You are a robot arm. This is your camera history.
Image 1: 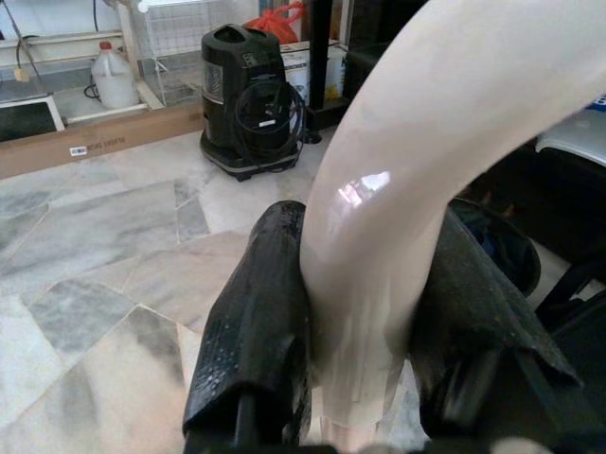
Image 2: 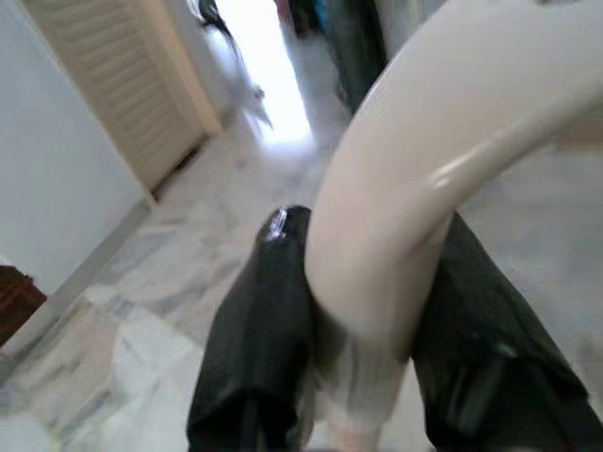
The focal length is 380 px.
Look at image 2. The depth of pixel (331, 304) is 2.4 inches.
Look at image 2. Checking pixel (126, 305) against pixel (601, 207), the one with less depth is pixel (601, 207).
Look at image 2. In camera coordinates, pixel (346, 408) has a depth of 3.3 inches.
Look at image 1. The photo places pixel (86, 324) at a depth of 33.1 inches.
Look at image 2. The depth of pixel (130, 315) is 46.6 inches.
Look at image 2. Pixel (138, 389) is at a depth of 37.9 inches.
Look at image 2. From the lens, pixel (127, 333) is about 44.3 inches away.
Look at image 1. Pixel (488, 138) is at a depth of 3.1 inches.
